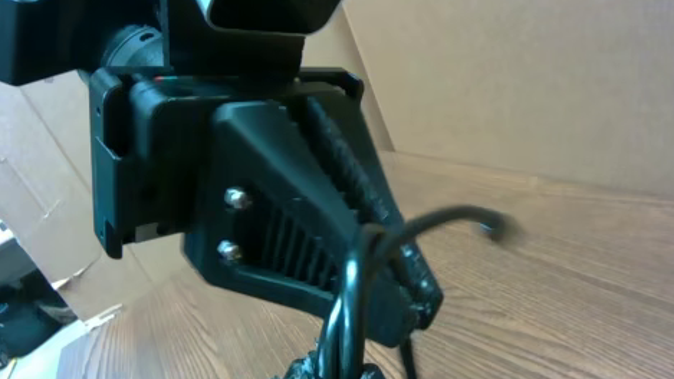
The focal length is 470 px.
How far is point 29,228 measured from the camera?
87.0 centimetres

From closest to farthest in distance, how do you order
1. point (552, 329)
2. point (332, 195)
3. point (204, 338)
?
1. point (332, 195)
2. point (552, 329)
3. point (204, 338)

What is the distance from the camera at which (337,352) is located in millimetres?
85

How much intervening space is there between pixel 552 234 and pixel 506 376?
0.226 meters

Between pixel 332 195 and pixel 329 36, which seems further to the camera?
pixel 329 36

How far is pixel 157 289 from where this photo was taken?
961 millimetres

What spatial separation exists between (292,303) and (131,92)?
78 mm

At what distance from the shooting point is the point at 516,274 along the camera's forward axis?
537 mm

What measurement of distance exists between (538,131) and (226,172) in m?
0.638

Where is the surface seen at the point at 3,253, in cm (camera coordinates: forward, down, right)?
(322.5, 44.3, -229.3)

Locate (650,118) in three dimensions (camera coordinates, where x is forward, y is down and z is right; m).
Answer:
(0.525, -0.081, 0.358)

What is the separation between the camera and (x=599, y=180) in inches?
24.62

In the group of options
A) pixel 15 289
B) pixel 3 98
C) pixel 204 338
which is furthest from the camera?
pixel 15 289

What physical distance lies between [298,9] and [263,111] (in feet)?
0.105

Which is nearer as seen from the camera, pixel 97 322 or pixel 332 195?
pixel 332 195

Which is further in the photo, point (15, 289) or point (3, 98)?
point (15, 289)

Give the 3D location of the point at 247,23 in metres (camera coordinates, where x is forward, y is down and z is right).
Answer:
(0.139, -0.048, -0.026)

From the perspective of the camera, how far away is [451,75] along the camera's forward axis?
31.24 inches

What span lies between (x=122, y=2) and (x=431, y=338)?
0.433 metres

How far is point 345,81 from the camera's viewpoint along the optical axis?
0.189 metres

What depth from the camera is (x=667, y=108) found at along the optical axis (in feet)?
1.648

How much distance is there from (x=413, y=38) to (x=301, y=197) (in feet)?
2.530

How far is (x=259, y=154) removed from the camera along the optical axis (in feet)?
0.429
